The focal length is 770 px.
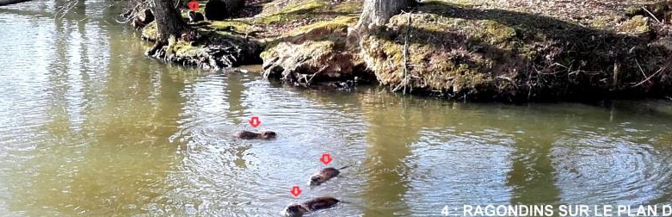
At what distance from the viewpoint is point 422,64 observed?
12355 mm

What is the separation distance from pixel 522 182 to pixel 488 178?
1.16 ft

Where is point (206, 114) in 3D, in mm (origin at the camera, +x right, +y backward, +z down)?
(-1865, -10935, 92)

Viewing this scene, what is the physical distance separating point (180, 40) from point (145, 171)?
780cm

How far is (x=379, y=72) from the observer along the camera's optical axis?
12828mm

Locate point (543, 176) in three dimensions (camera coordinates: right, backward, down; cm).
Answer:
(222, -839, 74)

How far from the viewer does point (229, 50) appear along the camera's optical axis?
14885 mm

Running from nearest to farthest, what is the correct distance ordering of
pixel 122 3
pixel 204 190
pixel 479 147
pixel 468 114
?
1. pixel 204 190
2. pixel 479 147
3. pixel 468 114
4. pixel 122 3

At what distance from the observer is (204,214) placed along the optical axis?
23.2 ft

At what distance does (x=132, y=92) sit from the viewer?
12409 millimetres

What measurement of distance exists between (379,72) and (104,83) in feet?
15.5

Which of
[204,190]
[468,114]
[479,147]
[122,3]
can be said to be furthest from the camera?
[122,3]

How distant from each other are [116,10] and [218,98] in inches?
504

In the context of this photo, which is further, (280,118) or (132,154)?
(280,118)

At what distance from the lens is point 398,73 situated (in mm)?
12516

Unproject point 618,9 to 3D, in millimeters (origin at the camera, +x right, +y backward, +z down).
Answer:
(4632, -13030, -1617)

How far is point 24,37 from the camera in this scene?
17.7 meters

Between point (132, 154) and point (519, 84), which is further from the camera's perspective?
point (519, 84)

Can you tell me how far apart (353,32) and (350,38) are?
122mm

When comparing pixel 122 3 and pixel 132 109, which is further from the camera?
pixel 122 3

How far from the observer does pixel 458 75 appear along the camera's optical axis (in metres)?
12.0

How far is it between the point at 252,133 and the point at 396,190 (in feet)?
7.91

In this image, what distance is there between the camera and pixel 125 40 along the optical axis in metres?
17.9
